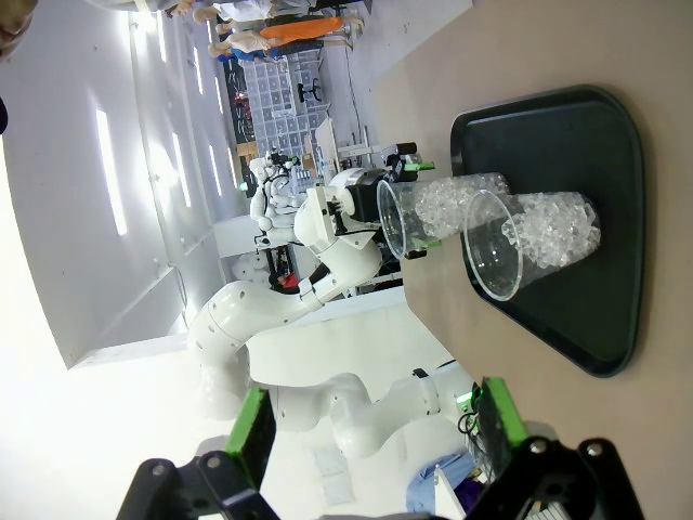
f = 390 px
Question: Give the depth of point (99,134) relative to the camera. Roughly is fine. Tell me briefly.
Answer: About 2.8 meters from the camera.

Question: How far away does point (199,250) sit from the point where this was shot? Roughly is fine. Answer in a sentence.
Answer: I'd say 5.1 meters.

Question: Depth of point (415,431) from the viewer? Roughly is fine. Tell me briefly.
Answer: Maybe 2.2 meters.

Question: Guess how far point (570,106) is from the lens. Roughly is fine. Tell me briefly.
Answer: Roughly 0.3 meters from the viewpoint.

Question: Work out how far point (60,137) is from the camera's viewpoint. Roughly is fine. Tell me briefly.
Answer: About 2.2 meters from the camera.

Question: depth of point (433,234)
Roughly is fine. Tell me briefly.
Answer: Looks like 0.4 meters.

